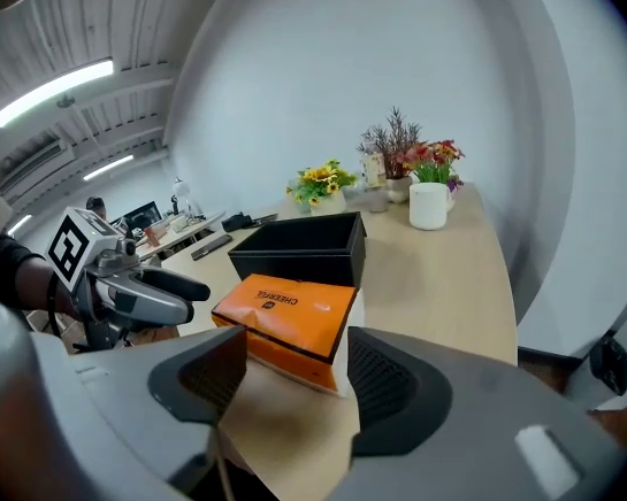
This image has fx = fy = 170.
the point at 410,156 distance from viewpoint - 38 centimetres
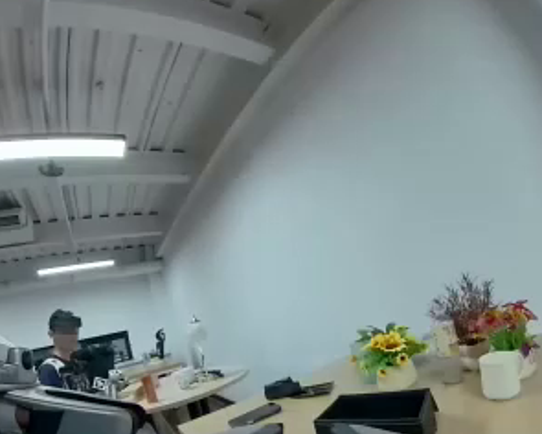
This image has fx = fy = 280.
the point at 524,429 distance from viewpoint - 26 centimetres
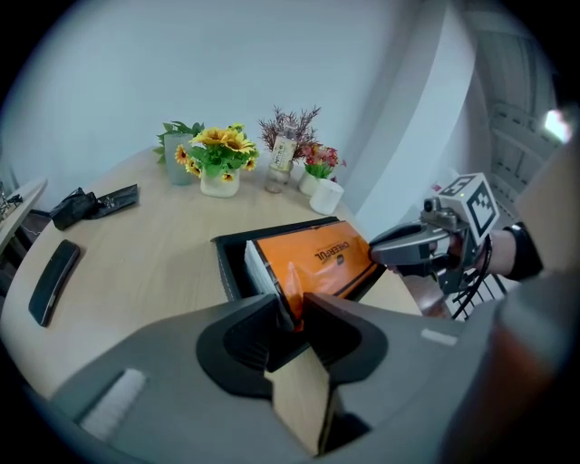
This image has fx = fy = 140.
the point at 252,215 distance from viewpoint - 33 centimetres
